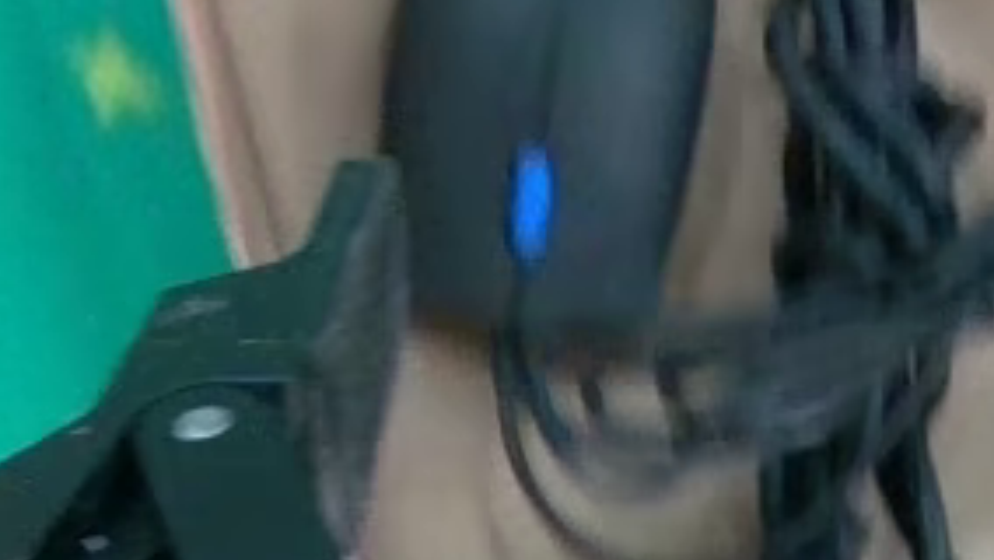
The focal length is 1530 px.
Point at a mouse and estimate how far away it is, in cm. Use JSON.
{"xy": [551, 12], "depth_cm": 29.7}
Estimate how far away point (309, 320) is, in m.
0.123
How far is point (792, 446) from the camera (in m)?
0.293
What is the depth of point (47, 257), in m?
0.305
